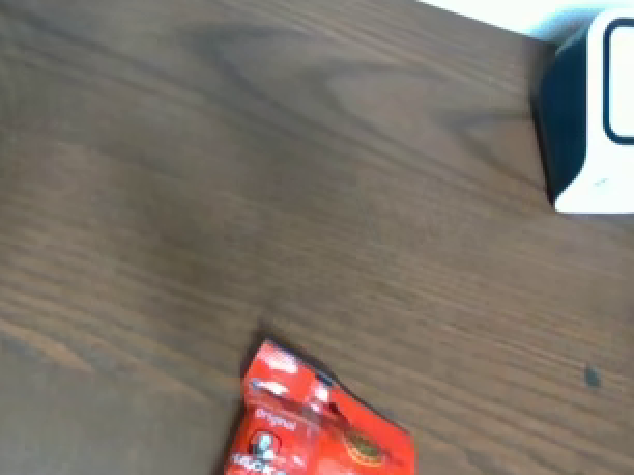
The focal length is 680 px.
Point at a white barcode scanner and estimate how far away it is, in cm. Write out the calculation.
Pixel: (618, 106)
Opposite edges: (618, 11), (618, 212)
Span in pixels = 212 - 11 = 201 px
Physical span ≈ 13.9 cm
Depth = focal length * physical span / span in pixels = 680 * 13.9 / 201 = 47.0 cm
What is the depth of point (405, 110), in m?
0.506
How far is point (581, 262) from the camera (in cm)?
49.1
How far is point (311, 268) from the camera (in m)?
0.456
